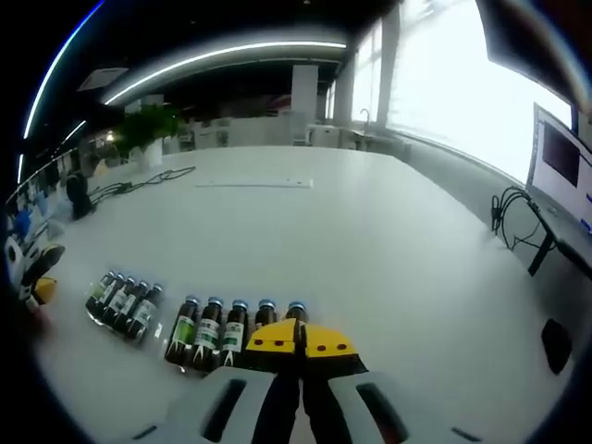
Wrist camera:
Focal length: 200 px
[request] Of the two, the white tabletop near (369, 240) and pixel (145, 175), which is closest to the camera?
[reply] That would be the white tabletop near (369, 240).
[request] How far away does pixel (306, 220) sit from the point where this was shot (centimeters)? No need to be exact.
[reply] Its depth is about 32 centimeters.
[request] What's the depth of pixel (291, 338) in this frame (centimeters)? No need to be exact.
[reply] About 8 centimeters.
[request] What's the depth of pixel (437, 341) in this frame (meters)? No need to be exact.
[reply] Close to 0.13 meters.
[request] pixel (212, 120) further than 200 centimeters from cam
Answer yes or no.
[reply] Yes.
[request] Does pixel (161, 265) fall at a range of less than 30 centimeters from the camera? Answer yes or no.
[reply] Yes.
